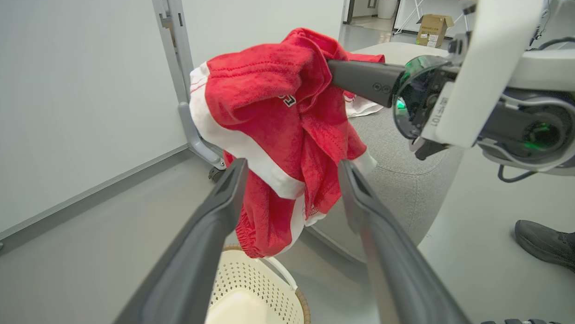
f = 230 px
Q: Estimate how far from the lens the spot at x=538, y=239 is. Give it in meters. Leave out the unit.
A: 0.599
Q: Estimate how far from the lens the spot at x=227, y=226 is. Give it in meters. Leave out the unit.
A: 0.083
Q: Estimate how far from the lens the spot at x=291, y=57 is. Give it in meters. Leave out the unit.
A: 0.147
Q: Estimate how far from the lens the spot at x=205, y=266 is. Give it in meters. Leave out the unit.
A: 0.065
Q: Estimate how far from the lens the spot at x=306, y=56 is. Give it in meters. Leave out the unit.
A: 0.151
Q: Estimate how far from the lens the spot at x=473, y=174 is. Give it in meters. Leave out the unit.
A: 0.875
